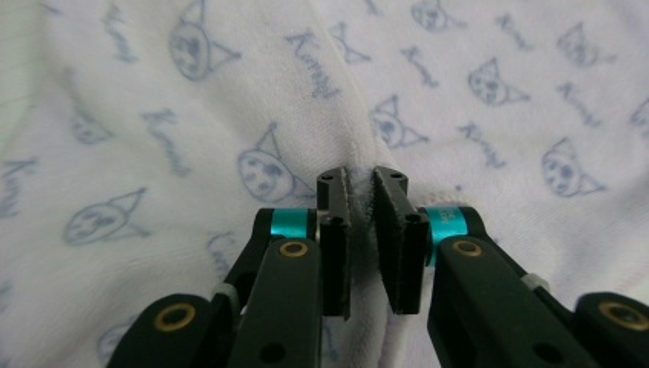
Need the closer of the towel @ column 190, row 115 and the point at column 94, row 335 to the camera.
the point at column 94, row 335
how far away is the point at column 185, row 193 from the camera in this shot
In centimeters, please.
11.7 cm
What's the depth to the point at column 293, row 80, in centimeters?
14.0 cm
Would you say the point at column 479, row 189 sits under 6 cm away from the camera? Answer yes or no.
no
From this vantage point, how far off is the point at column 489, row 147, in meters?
0.149 m
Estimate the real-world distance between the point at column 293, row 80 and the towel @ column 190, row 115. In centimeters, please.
4.4 cm
